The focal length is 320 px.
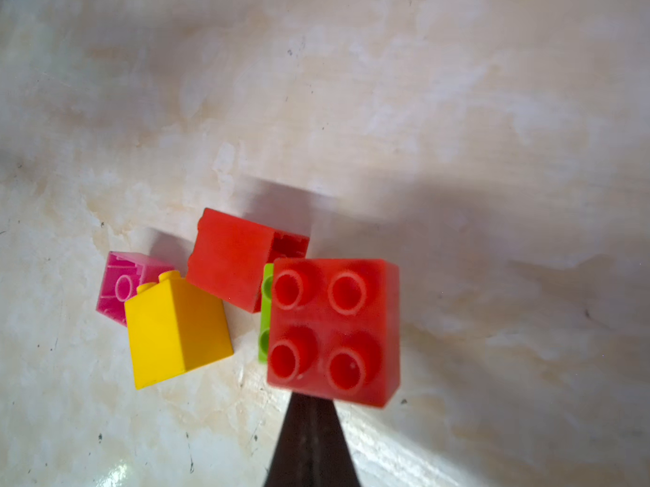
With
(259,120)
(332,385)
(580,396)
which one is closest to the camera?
(332,385)

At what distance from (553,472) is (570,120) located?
0.364 ft

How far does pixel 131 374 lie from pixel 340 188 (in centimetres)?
16.4

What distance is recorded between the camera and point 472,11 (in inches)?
5.13

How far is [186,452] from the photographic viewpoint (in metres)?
0.17

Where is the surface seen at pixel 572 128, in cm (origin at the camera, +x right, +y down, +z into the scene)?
(8.8, -3.9, 11.4)

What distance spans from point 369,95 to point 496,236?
0.260 feet

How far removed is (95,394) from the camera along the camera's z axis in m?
0.20

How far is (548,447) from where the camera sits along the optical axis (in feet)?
0.36

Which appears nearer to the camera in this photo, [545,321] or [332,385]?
[332,385]

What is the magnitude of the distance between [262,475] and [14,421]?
0.22 m

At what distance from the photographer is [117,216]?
0.21 metres

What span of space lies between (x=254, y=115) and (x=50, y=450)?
250 millimetres

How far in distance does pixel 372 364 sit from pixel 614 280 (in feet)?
0.29

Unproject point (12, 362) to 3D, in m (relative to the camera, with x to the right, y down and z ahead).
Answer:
(-0.248, 0.087, 0.244)

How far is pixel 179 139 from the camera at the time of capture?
0.19 m

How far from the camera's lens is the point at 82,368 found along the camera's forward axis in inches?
8.23

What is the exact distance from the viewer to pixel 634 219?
107 millimetres

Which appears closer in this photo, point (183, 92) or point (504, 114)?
point (504, 114)

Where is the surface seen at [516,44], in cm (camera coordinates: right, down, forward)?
(7.5, -7.3, 12.3)

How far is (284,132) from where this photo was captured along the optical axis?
162 millimetres

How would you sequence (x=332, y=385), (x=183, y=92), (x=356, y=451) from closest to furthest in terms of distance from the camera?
(x=332, y=385)
(x=356, y=451)
(x=183, y=92)

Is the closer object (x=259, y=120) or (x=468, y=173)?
(x=468, y=173)
